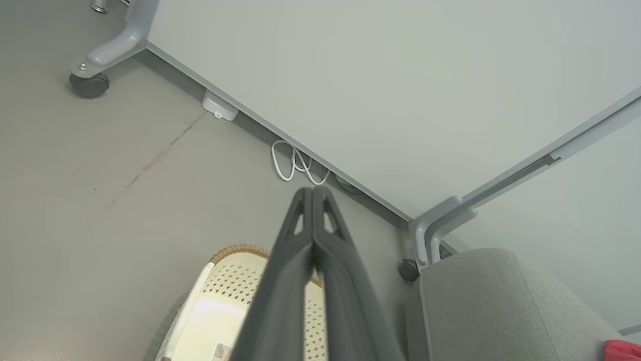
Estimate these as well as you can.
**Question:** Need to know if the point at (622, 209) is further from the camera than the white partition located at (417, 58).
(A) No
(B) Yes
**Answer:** B

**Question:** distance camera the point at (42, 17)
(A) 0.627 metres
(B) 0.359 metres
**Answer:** A

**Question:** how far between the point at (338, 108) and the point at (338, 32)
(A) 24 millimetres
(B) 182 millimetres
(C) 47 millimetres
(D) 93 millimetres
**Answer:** B

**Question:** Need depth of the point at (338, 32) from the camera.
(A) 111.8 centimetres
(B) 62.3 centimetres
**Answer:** B

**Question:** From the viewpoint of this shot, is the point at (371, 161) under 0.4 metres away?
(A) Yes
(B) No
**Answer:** B

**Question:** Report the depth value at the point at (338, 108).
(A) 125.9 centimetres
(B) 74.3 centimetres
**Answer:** B

